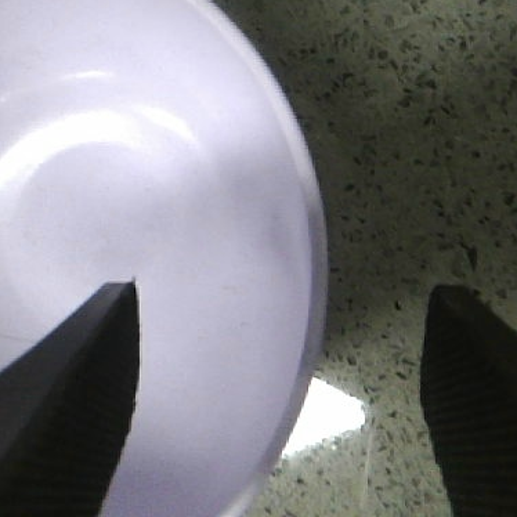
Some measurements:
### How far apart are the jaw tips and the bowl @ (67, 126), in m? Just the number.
0.095

